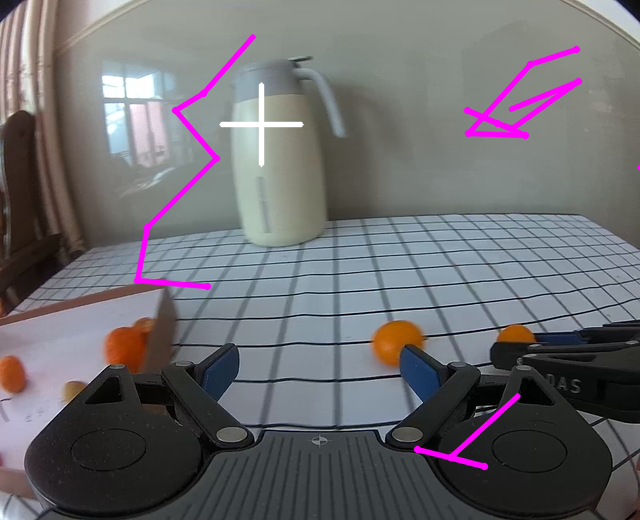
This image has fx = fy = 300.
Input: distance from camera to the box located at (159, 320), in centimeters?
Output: 21.7cm.
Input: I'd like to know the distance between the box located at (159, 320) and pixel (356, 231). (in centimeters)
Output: 32.0cm.
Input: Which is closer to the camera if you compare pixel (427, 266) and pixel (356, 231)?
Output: Pixel (427, 266).
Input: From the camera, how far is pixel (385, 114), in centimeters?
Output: 45.4cm.
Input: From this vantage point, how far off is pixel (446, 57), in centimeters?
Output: 39.2cm.
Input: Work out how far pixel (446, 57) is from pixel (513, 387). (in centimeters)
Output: 56.0cm.
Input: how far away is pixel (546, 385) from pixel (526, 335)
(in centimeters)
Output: 11.9cm.
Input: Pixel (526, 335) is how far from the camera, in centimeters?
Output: 16.7cm.
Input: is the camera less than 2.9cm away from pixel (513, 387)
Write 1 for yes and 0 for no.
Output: 0
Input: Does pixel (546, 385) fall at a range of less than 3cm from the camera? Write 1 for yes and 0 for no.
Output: 0
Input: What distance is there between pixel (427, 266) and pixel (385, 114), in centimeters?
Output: 29.3cm.
